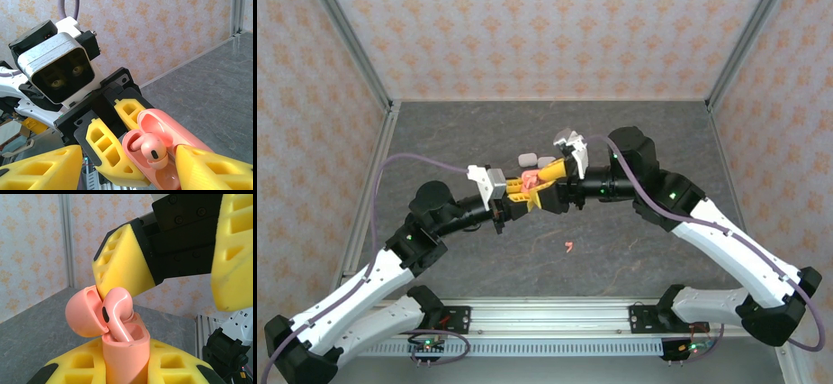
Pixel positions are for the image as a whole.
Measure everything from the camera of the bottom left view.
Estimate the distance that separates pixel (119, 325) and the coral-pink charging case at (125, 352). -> approximately 1.1 cm
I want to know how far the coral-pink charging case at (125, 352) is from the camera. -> approximately 5.9 cm
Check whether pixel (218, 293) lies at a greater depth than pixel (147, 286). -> no
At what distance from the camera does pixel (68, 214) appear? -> approximately 77.8 cm
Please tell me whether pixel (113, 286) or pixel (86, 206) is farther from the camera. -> pixel (86, 206)
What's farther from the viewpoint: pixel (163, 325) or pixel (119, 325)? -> pixel (163, 325)
